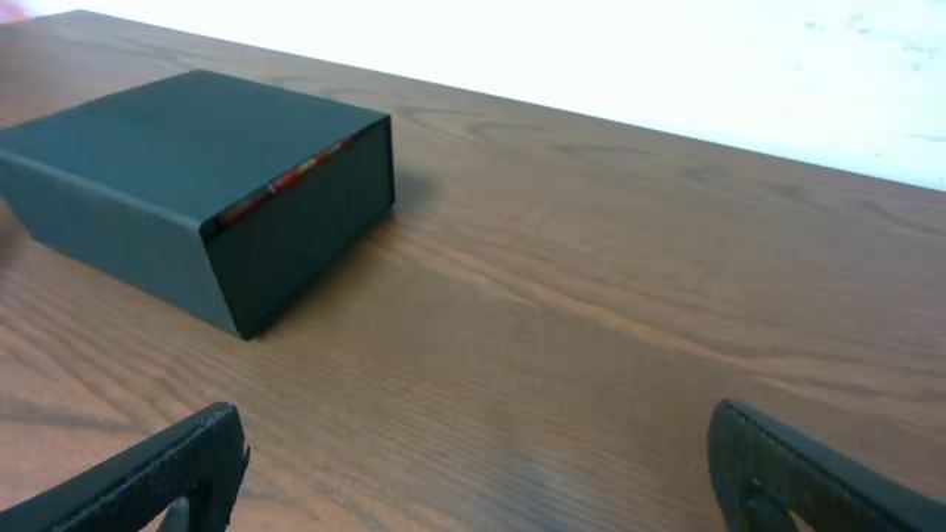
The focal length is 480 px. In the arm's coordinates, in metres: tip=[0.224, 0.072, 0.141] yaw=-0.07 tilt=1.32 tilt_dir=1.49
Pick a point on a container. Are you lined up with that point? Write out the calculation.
Container: pixel (163, 163)
Going straight down, the gripper lands: below the image
Error right in the image ≈ -0.186 m
Error up in the image ≈ 0.213 m
Image right, in the arm's axes = (cos(yaw), sin(yaw)) = (cos(-0.07), sin(-0.07)) = (0.998, -0.070)
Image up, in the arm's axes = (-sin(yaw), cos(yaw)) = (0.070, 0.998)
Move = error right × image right + error up × image up = -0.186 × (0.998, -0.070) + 0.213 × (0.070, 0.998) = (-0.171, 0.226) m
Target = tip + move = (0.224, 0.072) + (-0.171, 0.226) = (0.053, 0.298) m
Length of the move = √((-0.171)² + 0.226²) = 0.283 m
Lined up (within 0.02 m)? 0.283 ≥ 0.02, so no
